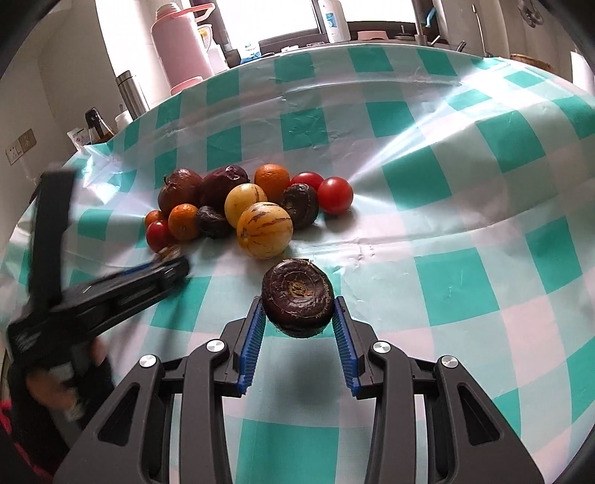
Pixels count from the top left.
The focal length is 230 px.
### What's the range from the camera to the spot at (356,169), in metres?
approx. 0.241 m

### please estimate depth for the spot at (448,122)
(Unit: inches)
approx. 7.1 in

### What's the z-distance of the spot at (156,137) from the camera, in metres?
approx. 0.312 m

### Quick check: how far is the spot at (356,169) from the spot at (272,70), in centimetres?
approx. 20.4 cm

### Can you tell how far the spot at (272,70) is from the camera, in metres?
approx. 0.265 m

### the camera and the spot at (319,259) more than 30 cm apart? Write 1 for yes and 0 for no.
0

